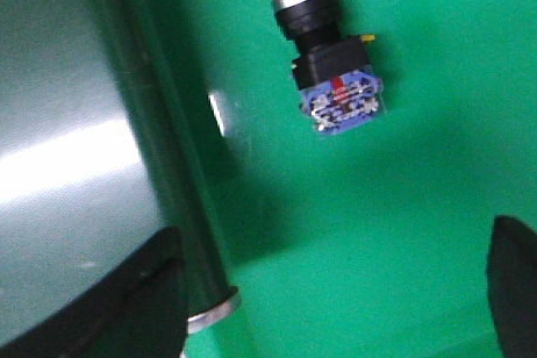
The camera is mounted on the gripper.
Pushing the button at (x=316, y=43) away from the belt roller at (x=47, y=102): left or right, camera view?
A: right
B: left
A: right
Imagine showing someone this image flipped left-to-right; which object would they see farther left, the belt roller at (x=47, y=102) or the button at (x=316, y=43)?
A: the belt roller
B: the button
B: the button
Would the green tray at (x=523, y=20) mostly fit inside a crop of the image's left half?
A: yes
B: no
B: no
